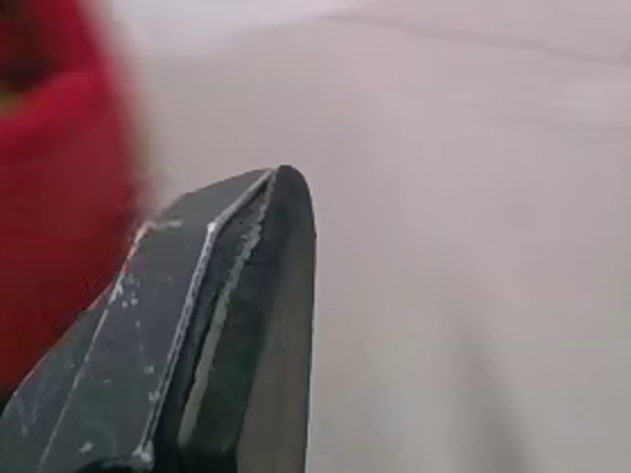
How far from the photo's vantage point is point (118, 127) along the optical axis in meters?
0.16

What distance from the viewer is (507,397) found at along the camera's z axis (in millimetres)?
184

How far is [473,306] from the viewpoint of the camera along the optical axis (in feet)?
0.65

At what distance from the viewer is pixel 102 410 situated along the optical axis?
63mm

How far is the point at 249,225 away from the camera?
0.08 m

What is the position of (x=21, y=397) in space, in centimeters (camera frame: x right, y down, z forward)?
(-2.0, 1.1, 6.6)

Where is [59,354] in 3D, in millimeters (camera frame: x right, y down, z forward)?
(-18, 8, 68)

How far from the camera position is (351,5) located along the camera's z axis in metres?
0.29

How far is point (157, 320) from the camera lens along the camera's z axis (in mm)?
68

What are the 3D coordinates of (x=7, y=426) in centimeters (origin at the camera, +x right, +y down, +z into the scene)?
(-2.0, 1.2, 6.5)

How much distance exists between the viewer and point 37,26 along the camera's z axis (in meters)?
0.16

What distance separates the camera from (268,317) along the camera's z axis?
0.07 metres
